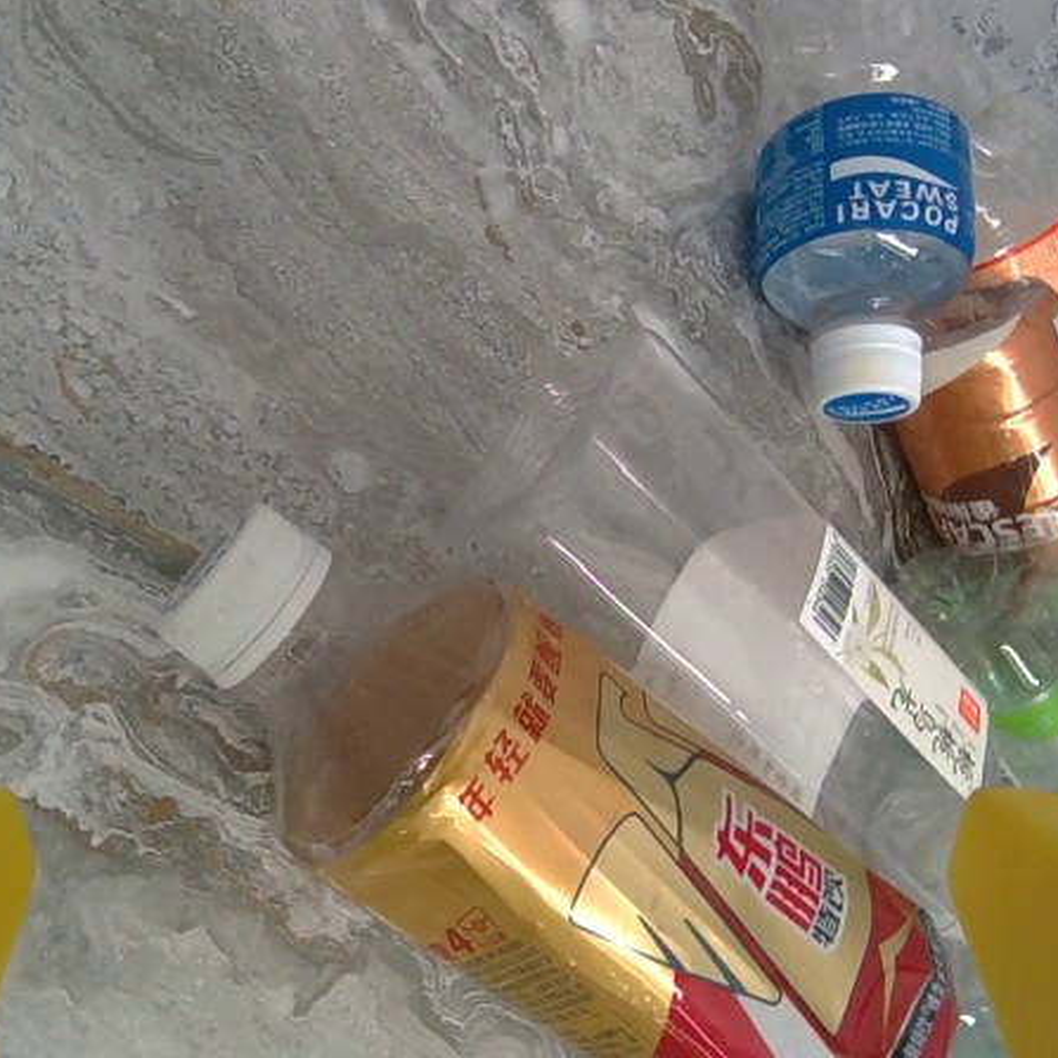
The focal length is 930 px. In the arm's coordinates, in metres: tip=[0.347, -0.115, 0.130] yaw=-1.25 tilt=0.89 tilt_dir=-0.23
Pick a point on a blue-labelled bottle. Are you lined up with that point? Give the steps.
Blue-labelled bottle: pixel (867, 183)
Where the gripper would land, going straight down: (181, 796)
Offset right in the image ≈ 0.163 m
Offset up in the image ≈ 0.166 m
Image right, in the arm's axes = (cos(yaw), sin(yaw)) = (cos(-1.25), sin(-1.25)) = (0.315, -0.949)
Image up, in the arm's axes = (-sin(yaw), cos(yaw)) = (0.949, 0.315)
Move = offset right × image right + offset up × image up = 0.163 × (0.315, -0.949) + 0.166 × (0.949, 0.315) = (0.209, -0.102) m
Goal = tip + move = (0.347, -0.115) + (0.209, -0.102) = (0.556, -0.217) m
Length of the move = √(0.209² + (-0.102)²) = 0.233 m
Lined up (within 0.02 m)? 0.233 ≥ 0.02, so no
